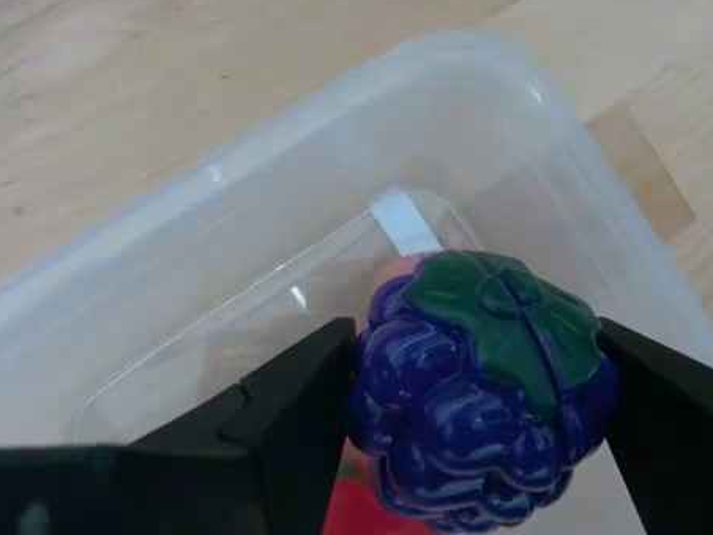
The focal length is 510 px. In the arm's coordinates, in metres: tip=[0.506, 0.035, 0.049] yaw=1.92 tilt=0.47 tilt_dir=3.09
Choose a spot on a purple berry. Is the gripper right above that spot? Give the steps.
Purple berry: pixel (480, 381)
Where the gripper would land: (476, 344)
Offset right in the picture ≈ -0.008 m
Offset up in the picture ≈ -0.002 m
Picture right, in the arm's axes = (cos(yaw), sin(yaw)) = (cos(1.92), sin(1.92)) = (-0.342, 0.940)
Picture up, in the arm's axes = (-sin(yaw), cos(yaw)) = (-0.940, -0.342)
Move = offset right × picture right + offset up × picture up = -0.008 × (-0.342, 0.940) + (-0.002) × (-0.940, -0.342) = (0.005, -0.007) m
Target = tip + move = (0.506, 0.035) + (0.005, -0.007) = (0.511, 0.028) m
Distance to move = √(0.005² + (-0.007)²) = 0.009 m
Lined up (within 0.02 m)? 0.009 < 0.02, so yes
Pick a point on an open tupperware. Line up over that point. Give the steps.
Open tupperware: pixel (156, 267)
Where the gripper would land: (476, 344)
Offset right in the picture ≈ -0.080 m
Offset up in the picture ≈ 0.018 m
Picture right, in the arm's axes = (cos(yaw), sin(yaw)) = (cos(1.92), sin(1.92)) = (-0.342, 0.940)
Picture up, in the arm's axes = (-sin(yaw), cos(yaw)) = (-0.940, -0.342)
Move = offset right × picture right + offset up × picture up = -0.080 × (-0.342, 0.940) + 0.018 × (-0.940, -0.342) = (0.010, -0.081) m
Target = tip + move = (0.506, 0.035) + (0.010, -0.081) = (0.516, -0.046) m
Distance to move = √(0.010² + (-0.081)²) = 0.082 m
Lined up to begin with (within 0.02 m)? 0.082 ≥ 0.02, so no
